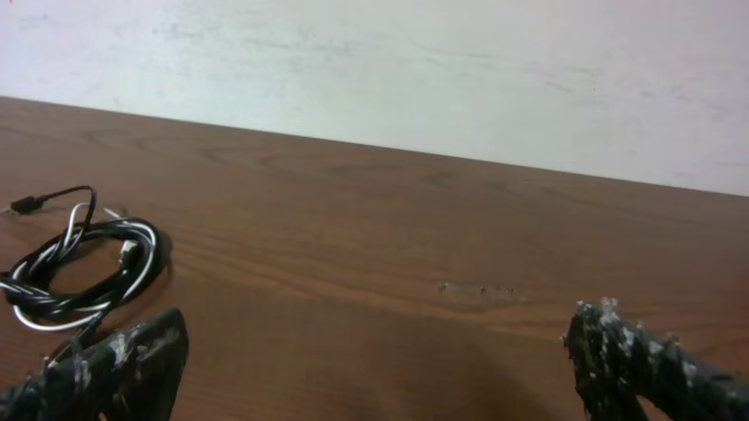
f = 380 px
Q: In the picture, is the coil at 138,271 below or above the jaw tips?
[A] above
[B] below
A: A
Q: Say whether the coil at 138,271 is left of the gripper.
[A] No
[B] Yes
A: B
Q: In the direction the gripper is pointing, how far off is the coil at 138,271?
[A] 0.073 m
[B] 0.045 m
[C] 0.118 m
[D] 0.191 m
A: D
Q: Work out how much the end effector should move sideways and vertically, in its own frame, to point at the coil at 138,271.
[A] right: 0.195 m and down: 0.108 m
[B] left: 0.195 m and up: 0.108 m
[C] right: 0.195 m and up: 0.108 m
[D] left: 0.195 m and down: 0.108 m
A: D
